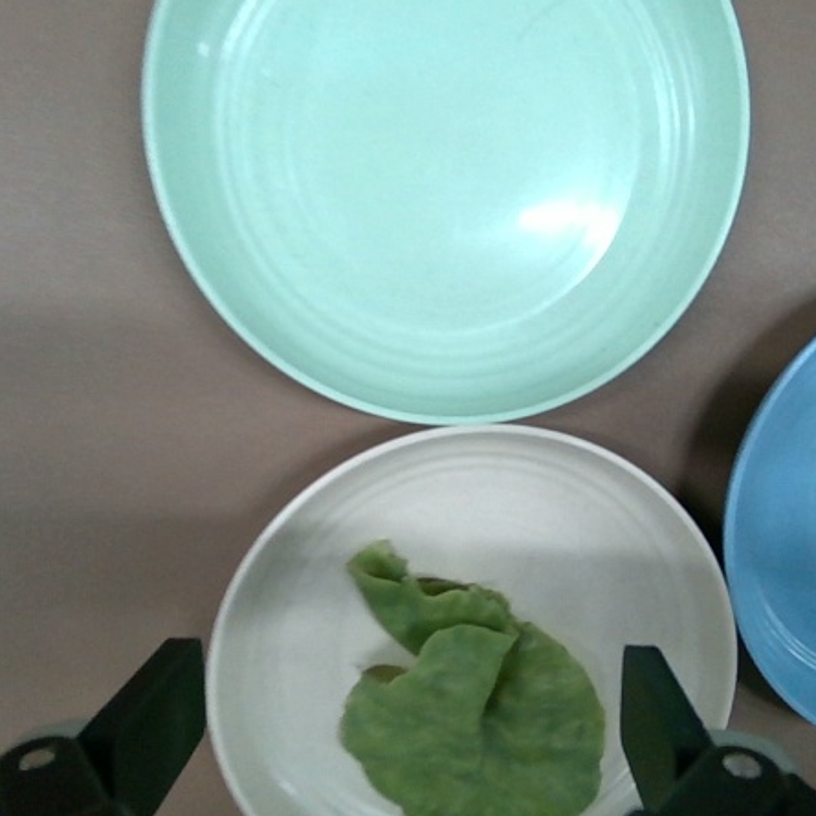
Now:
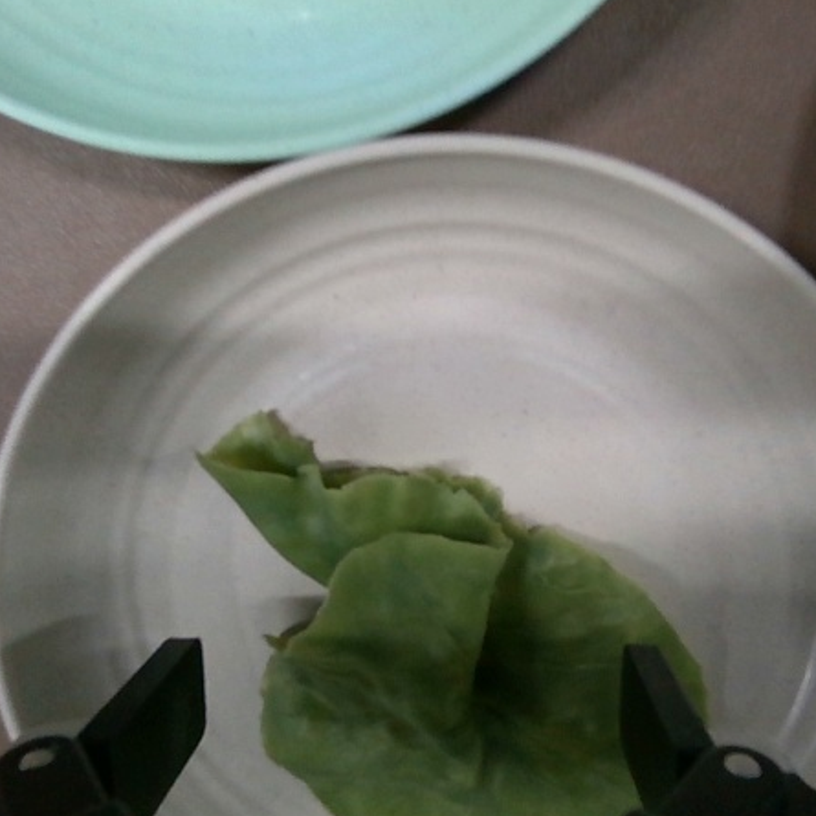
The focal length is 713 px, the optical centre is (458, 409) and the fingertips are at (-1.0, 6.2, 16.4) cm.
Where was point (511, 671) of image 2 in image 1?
[504, 704]
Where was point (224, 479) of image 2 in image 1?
[358, 580]
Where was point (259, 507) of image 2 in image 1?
[375, 597]
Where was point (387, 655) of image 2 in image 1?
[443, 692]
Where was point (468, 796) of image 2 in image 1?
[469, 776]
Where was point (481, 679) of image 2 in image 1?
[487, 707]
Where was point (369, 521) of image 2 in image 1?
[442, 614]
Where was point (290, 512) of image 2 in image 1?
[393, 602]
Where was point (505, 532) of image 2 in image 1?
[513, 626]
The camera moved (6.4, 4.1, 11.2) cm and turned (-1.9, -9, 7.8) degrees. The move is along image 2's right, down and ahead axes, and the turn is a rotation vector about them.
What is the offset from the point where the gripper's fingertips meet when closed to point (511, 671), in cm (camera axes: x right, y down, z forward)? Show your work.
Match in image 1: (504, 704)
Lens distortion: small
Without the rotation = (504, 704) rotated by (1.9, 9, -7.8) degrees = (656, 668)
Disparity in x = 656 − 511 = 145 px
Pixels from centre = 656 − 458 = 198 px
Depth = (focal length × move right − pixels from centre × move ahead) ÷ disparity = (713 × 6.4 − 198 × 11.2) ÷ 145 = (4563.2 − 2217.6) ÷ 145 = 2345.6 ÷ 145 = 16.2 cm
Right of the camera = (x − centre x) × depth ÷ focal length = (511 − 458) × 16.2 ÷ 713 = 1.2 cm
Down from the camera = (y − centre y) × depth ÷ focal length = (671 − 409) × 16.2 ÷ 713 = 6.0 cm
From the fingertips = (right, down, depth) − fingertips = (1.2, 6.0, 16.2) − (-1.0, 6.2, 16.4) = (2.2, -0.2, -0.2) cm
Would the fingertips close on that exact spot? maybe
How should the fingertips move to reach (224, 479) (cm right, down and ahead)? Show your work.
Match in image 1: (358, 580)
Lens distortion: small
Without the rotation = (358, 580) rotated by (1.9, 9, -7.8) degrees = (493, 558)
Disparity in x = 493 − 224 = 269 px
Pixels from centre = 493 − 458 = 35 px
Depth = (focal length × move right − pixels from centre × move ahead) ÷ disparity = (713 × 6.4 − 35 × 11.2) ÷ 269 = (4563.2 − 392) ÷ 269 = 4171.2 ÷ 269 = 15.5 cm
Right of the camera = (x − centre x) × depth ÷ focal length = (224 − 458) × 15.5 ÷ 713 = -5.1 cm
Down from the camera = (y − centre y) × depth ÷ focal length = (479 − 409) × 15.5 ÷ 713 = 1.5 cm
From the fingertips = (right, down, depth) − fingertips = (-5.1, 1.5, 15.5) − (-1.0, 6.2, 16.4) = (-4.1, -4.7, -0.9) cm
Would the fingertips close on that exact spot? no
